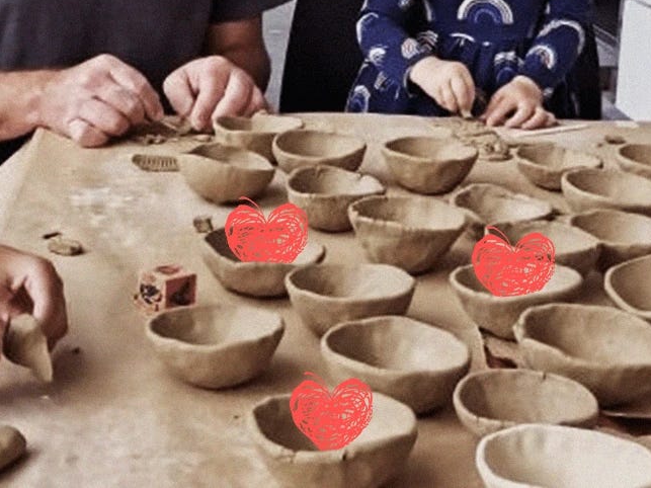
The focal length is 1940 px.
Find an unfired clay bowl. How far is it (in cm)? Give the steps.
Location: (398, 358)
Edge pixels: (321, 340), (463, 375)
Apparent size = √((463 - 321)² + (375 - 340)²) = 146 px
Physical size ≈ 10.7 cm
Depth = focal length × physical size / apparent size = 1940 × 10.7 / 146 = 142.2 cm
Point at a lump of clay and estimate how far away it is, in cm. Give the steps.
Location: (28, 346)
Edge pixels: (13, 318), (48, 382)
Apparent size = √((48 - 13)² + (382 - 318)²) = 73 px
Physical size ≈ 5.3 cm
Depth = focal length × physical size / apparent size = 1940 × 5.3 / 73 = 140.8 cm
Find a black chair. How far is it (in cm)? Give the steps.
Location: (342, 56)
Edge pixels: (288, 44), (597, 77)
Apparent size = √((597 - 288)² + (77 - 44)²) = 311 px
Physical size ≈ 41.3 cm
Depth = focal length × physical size / apparent size = 1940 × 41.3 / 311 = 257.6 cm
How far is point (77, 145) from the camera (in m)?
1.95
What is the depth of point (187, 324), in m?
1.46
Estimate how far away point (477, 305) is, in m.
1.48
